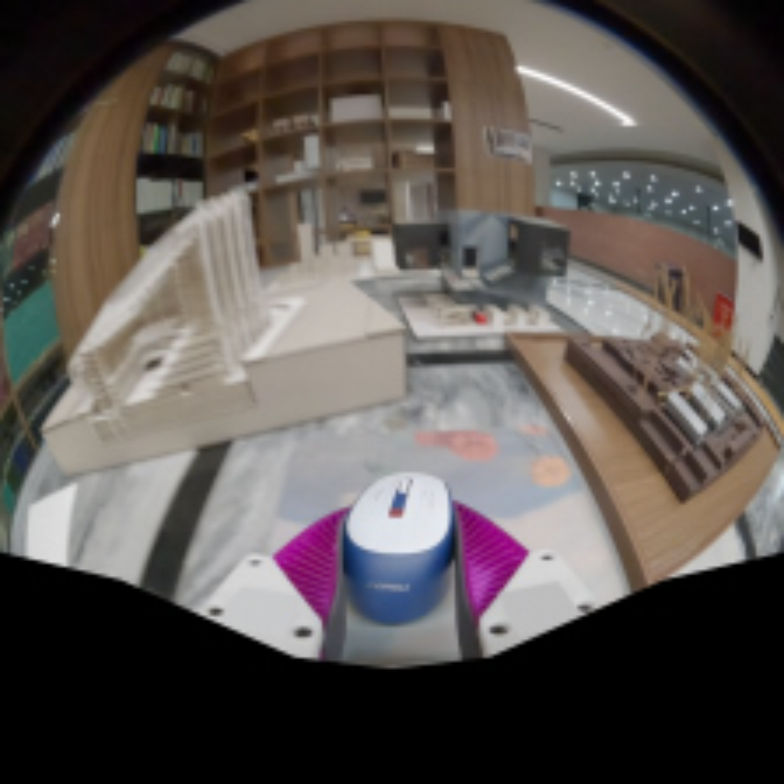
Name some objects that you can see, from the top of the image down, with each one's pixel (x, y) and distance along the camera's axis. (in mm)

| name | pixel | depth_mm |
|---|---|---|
| black monitor | [411, 243] | 535 |
| black monitor | [540, 250] | 429 |
| white architectural model | [187, 320] | 323 |
| white site model | [190, 348] | 246 |
| wooden display base | [341, 351] | 302 |

